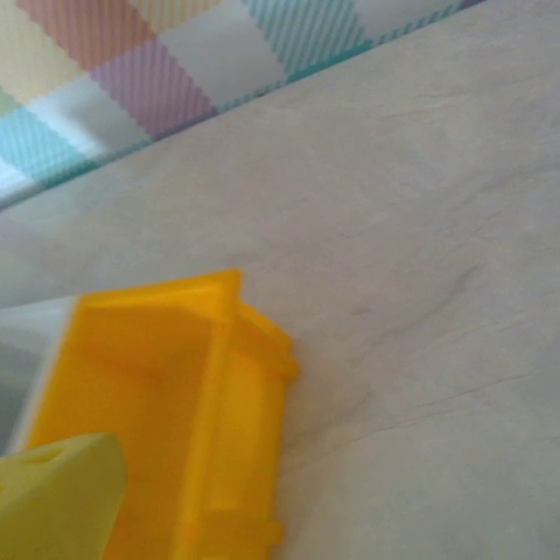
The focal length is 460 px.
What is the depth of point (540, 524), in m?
0.202
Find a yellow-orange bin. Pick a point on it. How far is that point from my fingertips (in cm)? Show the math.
Where the fingertips would meet: pixel (350, 454), depth: about 9.3 cm
Yellow-orange bin: pixel (170, 366), depth: about 32.5 cm
Ahead = object depth - fingertip depth = 32.5 - 9.3 = 23.2 cm
Right of the fingertips: about -12.4 cm
Down from the fingertips: about 2.6 cm
Distance = sqrt(ahead^2 + right^2 + down^2) = sqrt(23.2^2 + (-12.4)^2 + 2.6^2) = 26.4 cm
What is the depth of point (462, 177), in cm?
30.6
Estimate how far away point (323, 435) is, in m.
0.262
